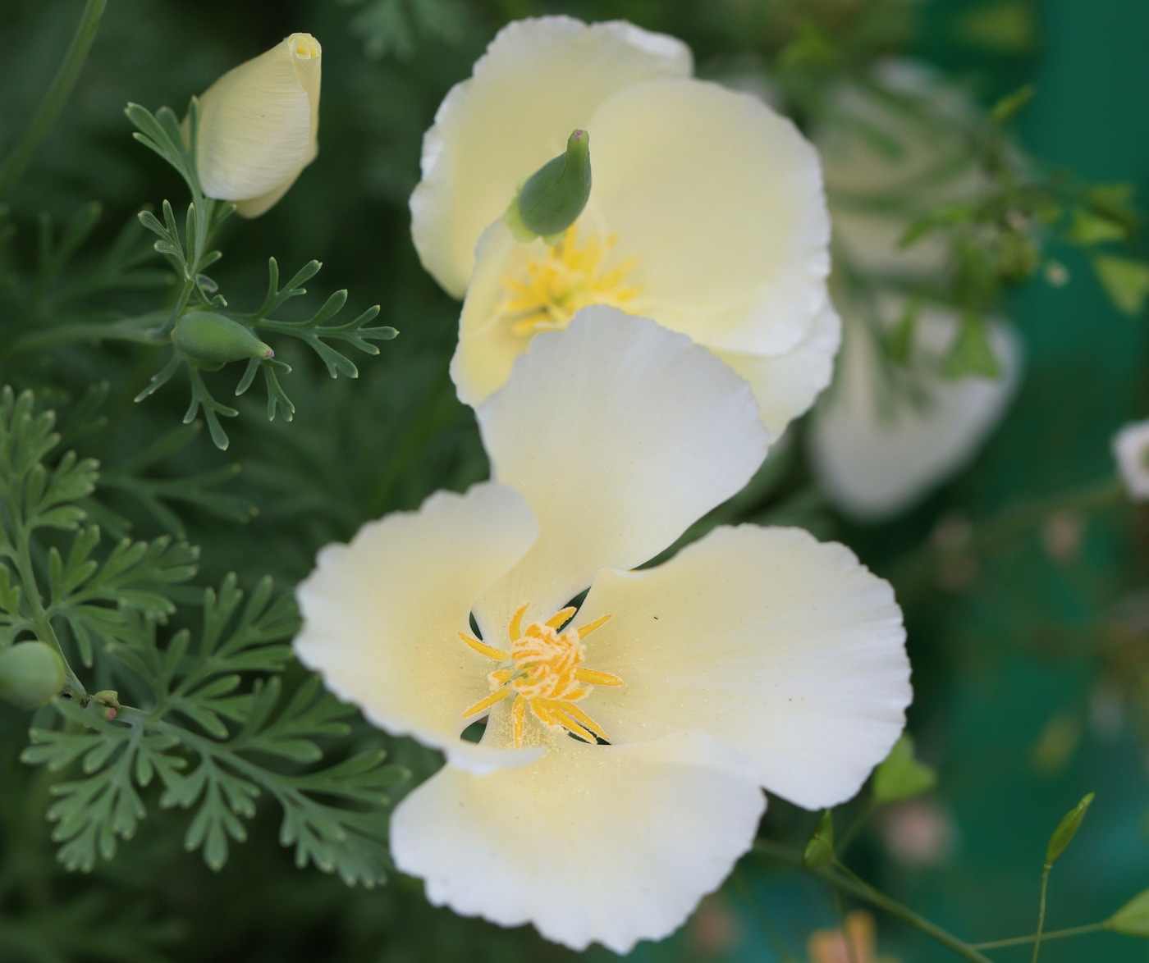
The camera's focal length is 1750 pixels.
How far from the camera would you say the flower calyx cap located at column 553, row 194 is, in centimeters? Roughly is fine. Approximately 18 cm
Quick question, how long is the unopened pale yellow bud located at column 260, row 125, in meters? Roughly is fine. Approximately 0.02 m
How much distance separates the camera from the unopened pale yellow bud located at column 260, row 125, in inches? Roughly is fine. Approximately 7 in
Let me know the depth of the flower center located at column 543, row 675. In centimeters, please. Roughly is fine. Approximately 18 cm
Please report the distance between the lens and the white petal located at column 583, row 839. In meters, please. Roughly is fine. Approximately 0.17 m
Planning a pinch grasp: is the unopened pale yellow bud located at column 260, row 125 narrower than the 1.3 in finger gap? Yes
